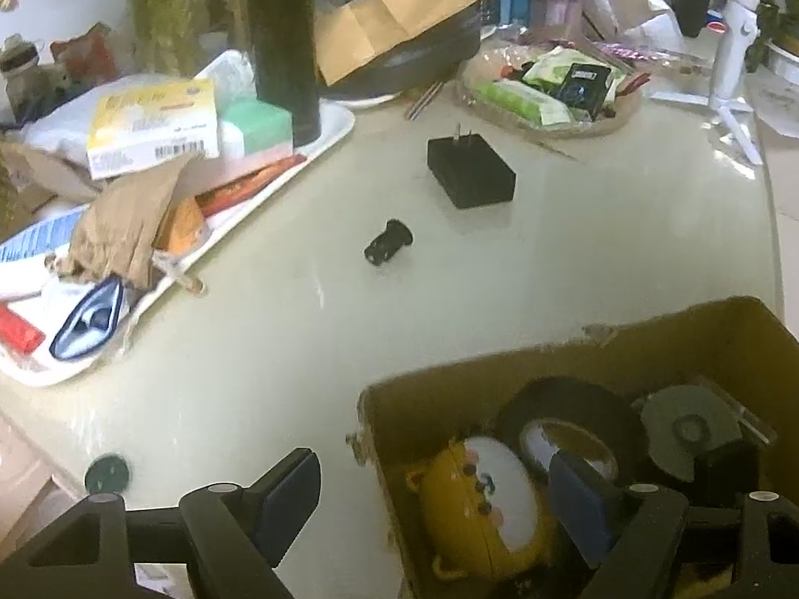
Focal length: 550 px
- the grey disc vs the black charger, which is further away
- The farther one is the black charger.
- Quick check: the black charger wider than 1.5 inches?
- yes
- Work out how far the small black cylinder is from the camera's viewpoint. Measure in inches.
- 15.9 inches, roughly.
- How far into the scene is the table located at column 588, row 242, counting from the camera? Measure in inches.
- Approximately 17.2 inches.
- What's the as-the-crow-flies distance from the yellow toy located at column 485, row 508 to the table? Measure in inches.
- I get 10.9 inches.
- Need to know the nearer one: the yellow toy or the cardboard box.
- The yellow toy, it seems.
